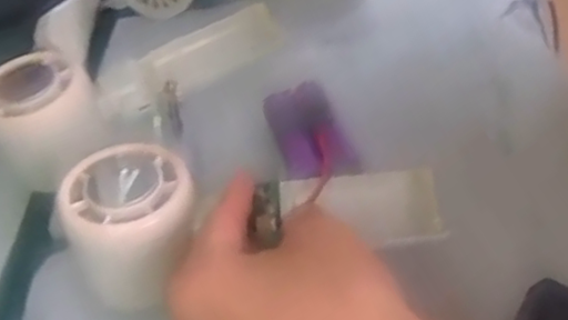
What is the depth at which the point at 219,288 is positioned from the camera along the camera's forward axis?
9.55 inches

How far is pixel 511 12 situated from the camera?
42.1 cm

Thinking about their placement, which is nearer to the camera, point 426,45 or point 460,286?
point 460,286

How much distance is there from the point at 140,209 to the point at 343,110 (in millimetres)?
127

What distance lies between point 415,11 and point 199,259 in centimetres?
24.9

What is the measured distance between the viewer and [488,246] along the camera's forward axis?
0.989 feet

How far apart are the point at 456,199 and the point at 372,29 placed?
0.499 feet

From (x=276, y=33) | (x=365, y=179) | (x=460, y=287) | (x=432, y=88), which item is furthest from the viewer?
(x=276, y=33)

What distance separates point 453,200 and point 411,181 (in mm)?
25

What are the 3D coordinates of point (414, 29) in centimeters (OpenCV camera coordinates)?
(8.0, -8.0, 42.6)

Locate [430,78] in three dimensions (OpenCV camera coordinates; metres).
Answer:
(0.082, -0.046, 0.390)

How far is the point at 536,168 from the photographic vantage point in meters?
0.323

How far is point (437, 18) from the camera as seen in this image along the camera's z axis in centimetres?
43.2

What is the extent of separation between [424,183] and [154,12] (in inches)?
9.38

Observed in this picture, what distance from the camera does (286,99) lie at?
38.3 cm

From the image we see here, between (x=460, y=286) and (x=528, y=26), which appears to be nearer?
(x=460, y=286)

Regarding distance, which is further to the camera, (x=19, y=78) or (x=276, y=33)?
(x=276, y=33)

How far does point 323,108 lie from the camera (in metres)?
0.376

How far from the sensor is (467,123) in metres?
0.353

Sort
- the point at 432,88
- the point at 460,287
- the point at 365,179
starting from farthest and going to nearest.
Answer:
the point at 432,88 > the point at 365,179 > the point at 460,287

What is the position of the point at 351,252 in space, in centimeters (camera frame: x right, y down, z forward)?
(2.2, 3.1, 23.4)

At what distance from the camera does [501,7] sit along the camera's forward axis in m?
0.426

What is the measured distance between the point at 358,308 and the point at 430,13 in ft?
0.870
